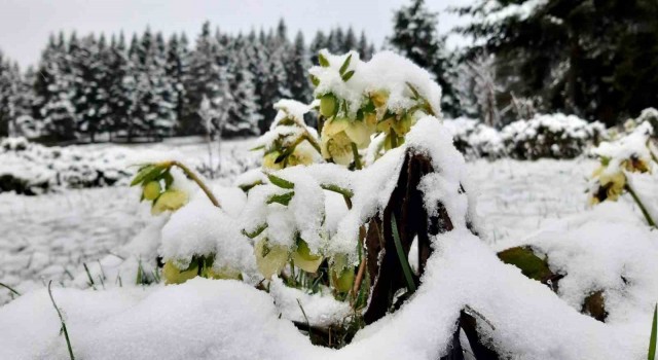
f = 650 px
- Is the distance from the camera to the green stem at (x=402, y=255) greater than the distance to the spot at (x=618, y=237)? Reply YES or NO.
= NO.
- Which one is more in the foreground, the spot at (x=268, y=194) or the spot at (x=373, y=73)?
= spot at (x=268, y=194)
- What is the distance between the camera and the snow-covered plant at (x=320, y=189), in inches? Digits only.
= 30.9
